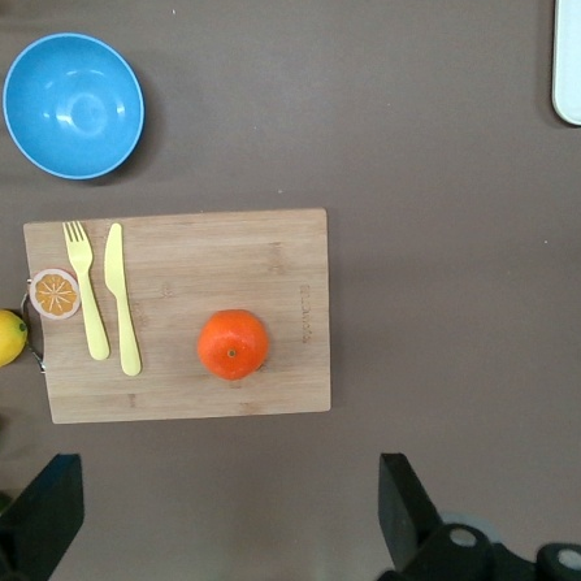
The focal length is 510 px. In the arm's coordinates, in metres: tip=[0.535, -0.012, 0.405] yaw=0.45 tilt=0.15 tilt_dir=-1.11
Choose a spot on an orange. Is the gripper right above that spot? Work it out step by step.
Orange: at (232, 346)
Spot straight below the gripper: (253, 245)
Gap right in the picture ≈ -0.023 m
Gap up in the picture ≈ -0.093 m
Picture right, in the arm's axes = (cos(yaw), sin(yaw)) = (cos(0.45), sin(0.45)) = (0.900, 0.435)
Picture up, in the arm's axes = (-sin(yaw), cos(yaw)) = (-0.435, 0.900)
Move = gap right · picture right + gap up · picture up = -0.023 · (0.900, 0.435) + (-0.093) · (-0.435, 0.900) = (0.020, -0.094) m
Goal = tip + move = (0.535, -0.012) + (0.020, -0.094) = (0.555, -0.106) m
Distance to move = √(0.020² + (-0.094)²) = 0.096 m
Lined up (within 0.02 m)? 0.096 ≥ 0.02, so no
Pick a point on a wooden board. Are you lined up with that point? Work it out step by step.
Wooden board: at (195, 265)
Spot straight below the gripper: (253, 245)
Gap right in the picture ≈ -0.065 m
Gap up in the picture ≈ -0.021 m
Picture right, in the arm's axes = (cos(yaw), sin(yaw)) = (cos(0.45), sin(0.45)) = (0.900, 0.435)
Picture up, in the arm's axes = (-sin(yaw), cos(yaw)) = (-0.435, 0.900)
Move = gap right · picture right + gap up · picture up = -0.065 · (0.900, 0.435) + (-0.021) · (-0.435, 0.900) = (-0.049, -0.047) m
Goal = tip + move = (0.535, -0.012) + (-0.049, -0.047) = (0.486, -0.059) m
Distance to move = √((-0.049)² + (-0.047)²) = 0.068 m
Lined up (within 0.02 m)? 0.068 ≥ 0.02, so no
